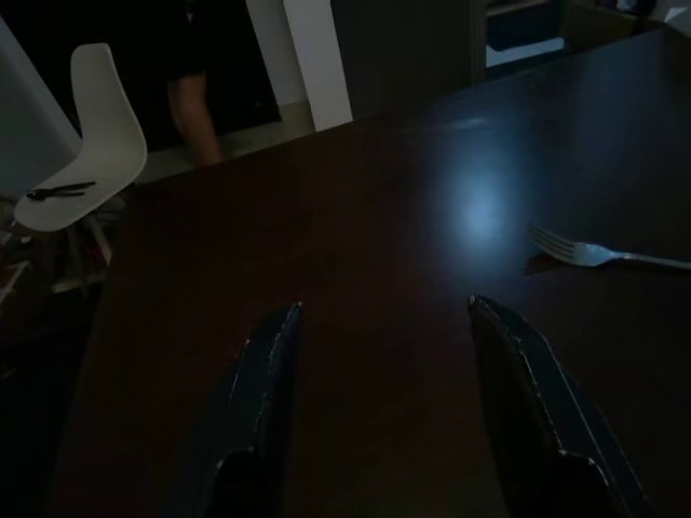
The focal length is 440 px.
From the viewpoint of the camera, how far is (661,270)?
28.1cm

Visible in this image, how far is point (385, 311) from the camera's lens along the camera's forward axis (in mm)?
299

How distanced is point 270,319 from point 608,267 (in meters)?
0.274

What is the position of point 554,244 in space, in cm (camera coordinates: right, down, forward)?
(14.6, -1.0, 31.4)

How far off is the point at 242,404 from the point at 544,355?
0.054 m

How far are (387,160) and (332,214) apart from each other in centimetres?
9.7

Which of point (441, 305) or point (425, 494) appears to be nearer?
point (425, 494)

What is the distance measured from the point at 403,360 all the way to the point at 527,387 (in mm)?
193

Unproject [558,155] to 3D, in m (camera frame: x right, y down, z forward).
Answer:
(0.190, -0.094, 0.402)

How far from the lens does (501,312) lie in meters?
0.096

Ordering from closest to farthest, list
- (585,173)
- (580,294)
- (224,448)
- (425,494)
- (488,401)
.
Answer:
(224,448) → (488,401) → (425,494) → (580,294) → (585,173)

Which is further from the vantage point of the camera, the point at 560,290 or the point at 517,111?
the point at 517,111

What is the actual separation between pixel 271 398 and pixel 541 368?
0.047 m

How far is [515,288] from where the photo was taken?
29.6 centimetres

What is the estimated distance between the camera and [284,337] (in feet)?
0.291

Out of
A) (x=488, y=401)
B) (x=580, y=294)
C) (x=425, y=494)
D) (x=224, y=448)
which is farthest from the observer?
(x=580, y=294)

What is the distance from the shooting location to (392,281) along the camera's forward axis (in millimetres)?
320

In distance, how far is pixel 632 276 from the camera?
282 millimetres

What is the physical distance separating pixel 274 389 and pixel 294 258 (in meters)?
0.287

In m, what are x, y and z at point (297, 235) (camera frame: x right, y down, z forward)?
(-0.046, -0.020, 0.382)

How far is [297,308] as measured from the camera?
4.01 inches

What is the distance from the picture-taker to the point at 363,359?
27.1 centimetres

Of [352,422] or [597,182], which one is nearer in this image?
[352,422]
